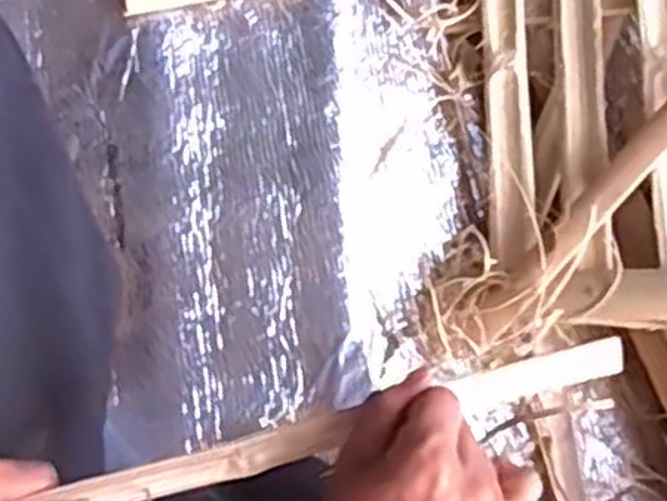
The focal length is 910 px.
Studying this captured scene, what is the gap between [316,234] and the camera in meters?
0.590

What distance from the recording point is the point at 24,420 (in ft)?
1.523

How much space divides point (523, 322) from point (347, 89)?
193 mm

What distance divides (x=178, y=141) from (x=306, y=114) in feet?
0.286

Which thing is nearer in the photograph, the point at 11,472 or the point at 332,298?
the point at 11,472

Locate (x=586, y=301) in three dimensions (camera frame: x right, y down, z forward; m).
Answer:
(0.152, 0.030, 0.564)

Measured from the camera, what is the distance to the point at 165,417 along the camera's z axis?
1.875 ft

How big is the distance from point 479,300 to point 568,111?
0.140m

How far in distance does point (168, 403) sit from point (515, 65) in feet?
1.034

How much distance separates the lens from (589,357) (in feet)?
1.557

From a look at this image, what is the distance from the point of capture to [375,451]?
42.2 centimetres

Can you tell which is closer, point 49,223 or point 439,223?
point 49,223

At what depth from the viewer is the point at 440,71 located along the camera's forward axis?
0.631m

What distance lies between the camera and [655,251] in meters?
0.561

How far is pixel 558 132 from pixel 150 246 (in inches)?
10.92

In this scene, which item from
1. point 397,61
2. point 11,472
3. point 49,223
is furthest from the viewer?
point 397,61

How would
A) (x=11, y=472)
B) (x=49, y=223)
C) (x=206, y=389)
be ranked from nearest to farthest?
(x=11, y=472) → (x=49, y=223) → (x=206, y=389)

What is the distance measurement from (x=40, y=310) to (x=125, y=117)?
181 millimetres

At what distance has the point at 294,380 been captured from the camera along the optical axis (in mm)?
570

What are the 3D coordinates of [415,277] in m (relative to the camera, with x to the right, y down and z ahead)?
(0.053, 0.017, 0.599)

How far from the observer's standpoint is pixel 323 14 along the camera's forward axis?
0.624 metres

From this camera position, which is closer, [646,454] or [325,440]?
[325,440]

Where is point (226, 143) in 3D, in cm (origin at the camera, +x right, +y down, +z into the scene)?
(-7.2, -7.2, 60.3)
